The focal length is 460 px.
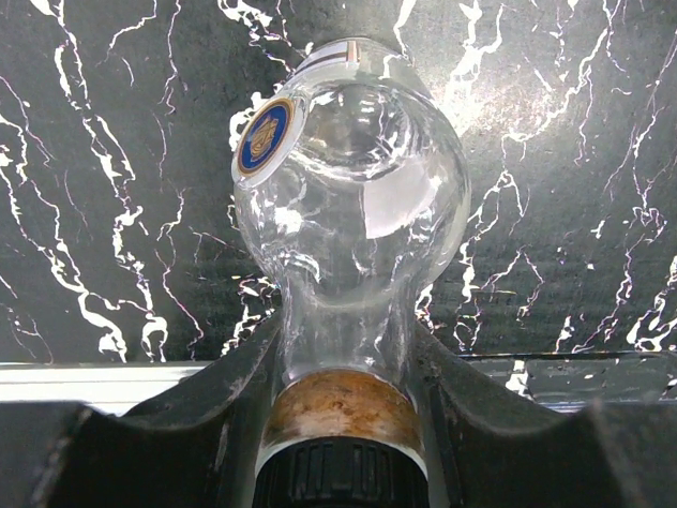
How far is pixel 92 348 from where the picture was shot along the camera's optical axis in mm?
397

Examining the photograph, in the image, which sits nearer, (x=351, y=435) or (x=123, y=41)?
(x=351, y=435)

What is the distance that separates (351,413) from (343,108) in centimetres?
9.0

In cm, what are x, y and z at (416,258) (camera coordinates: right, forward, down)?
(2.3, 13.6, 0.1)

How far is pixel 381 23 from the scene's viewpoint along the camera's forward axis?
26.0cm

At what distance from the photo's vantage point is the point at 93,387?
1.392ft

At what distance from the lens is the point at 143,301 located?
368 mm

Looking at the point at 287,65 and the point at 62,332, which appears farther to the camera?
the point at 62,332

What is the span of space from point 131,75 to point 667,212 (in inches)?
14.83

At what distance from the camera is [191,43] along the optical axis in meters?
0.265

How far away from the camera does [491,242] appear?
34.4 cm

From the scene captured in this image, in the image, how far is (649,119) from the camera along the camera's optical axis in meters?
0.293

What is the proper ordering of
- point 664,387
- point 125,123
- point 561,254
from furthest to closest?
point 664,387 > point 561,254 > point 125,123

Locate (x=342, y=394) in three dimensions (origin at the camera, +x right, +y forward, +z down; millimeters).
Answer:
(1, 104, 32)

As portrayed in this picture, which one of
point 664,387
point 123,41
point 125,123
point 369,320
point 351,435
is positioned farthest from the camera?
point 664,387

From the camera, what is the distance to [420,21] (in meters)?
0.260

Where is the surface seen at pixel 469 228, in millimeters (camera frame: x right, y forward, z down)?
(96, 336, -18)

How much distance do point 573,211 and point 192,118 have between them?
26.9 cm

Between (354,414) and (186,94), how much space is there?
24.2 cm

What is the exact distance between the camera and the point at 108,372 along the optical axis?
414mm

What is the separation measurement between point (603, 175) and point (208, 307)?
31.0 cm

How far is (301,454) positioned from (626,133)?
30.9 cm

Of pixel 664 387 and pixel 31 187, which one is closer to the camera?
pixel 31 187
